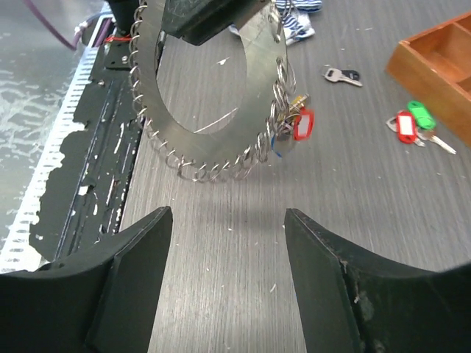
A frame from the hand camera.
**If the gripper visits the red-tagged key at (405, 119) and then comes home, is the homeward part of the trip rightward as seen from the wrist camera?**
no

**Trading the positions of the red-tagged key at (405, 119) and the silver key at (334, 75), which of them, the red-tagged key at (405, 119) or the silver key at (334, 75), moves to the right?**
the silver key

